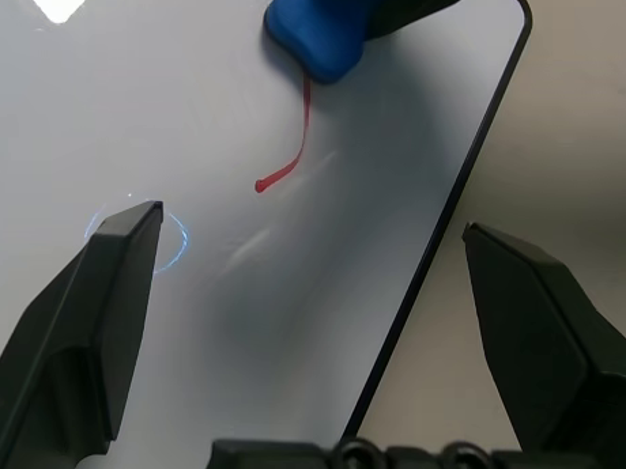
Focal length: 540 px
**What is the distance between the camera and pixel (80,298) in mm?**
approximately 82 millimetres

**Is distance camera to pixel (523,356) smaller than 48 millimetres? Return a boolean.**
false

**When you look at this picture and think about how far things are from the camera, which would you say is nearer, pixel (547,442) or the eraser at pixel (340,3)?**
pixel (547,442)

**What's the as-the-crow-flies distance from pixel (617,359) to the eraser at pixel (340,3) in mm?**
approximately 188 millimetres

